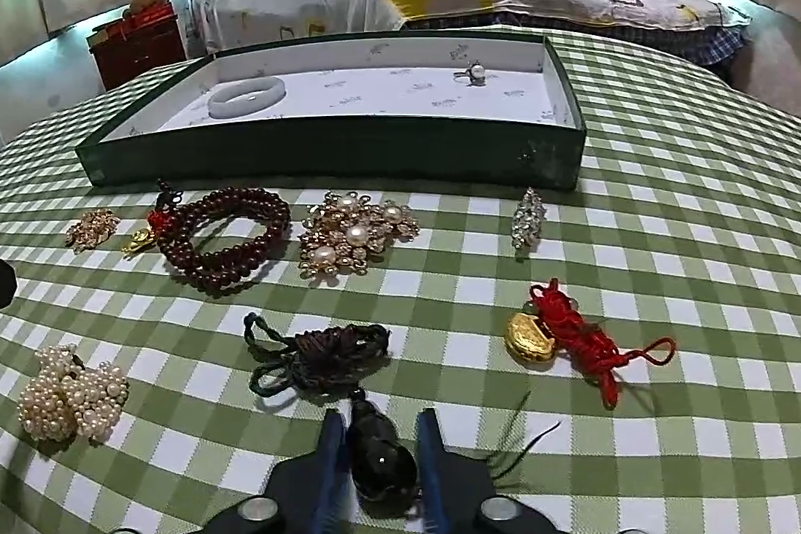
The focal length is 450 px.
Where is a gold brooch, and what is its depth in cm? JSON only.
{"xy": [346, 229], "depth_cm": 18.6}
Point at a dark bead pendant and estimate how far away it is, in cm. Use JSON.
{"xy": [382, 466], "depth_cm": 11.0}
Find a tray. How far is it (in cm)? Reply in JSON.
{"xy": [370, 103], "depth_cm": 30.3}
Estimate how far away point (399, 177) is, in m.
0.227
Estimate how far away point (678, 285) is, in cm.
15.9
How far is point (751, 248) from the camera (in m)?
0.170
